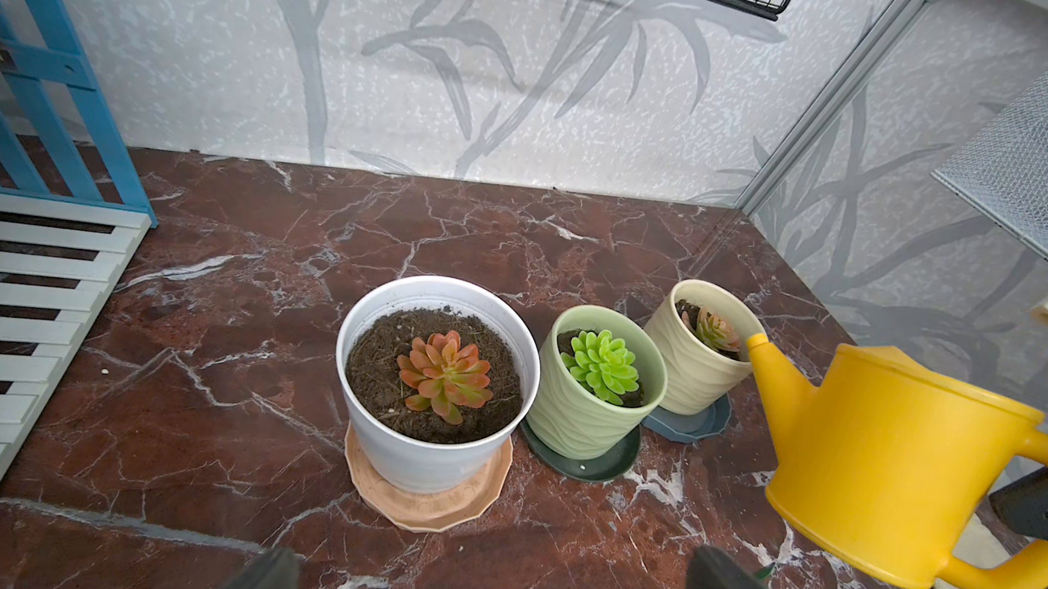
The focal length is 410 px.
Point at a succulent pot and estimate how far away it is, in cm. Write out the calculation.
Position in the image: (576, 423)
Endpoints: (534, 434), (640, 328)
Size in pixels = √((640 - 534)² + (434 - 328)²) = 150 px
Actual size ≈ 12.9 cm
Distance = focal length · actual size / size in pixels = 410 · 12.9 / 150 = 35.3 cm
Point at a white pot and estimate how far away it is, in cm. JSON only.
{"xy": [424, 468], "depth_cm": 23.9}
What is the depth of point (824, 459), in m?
0.27
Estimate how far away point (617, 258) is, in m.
0.59
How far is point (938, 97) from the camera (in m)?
0.58
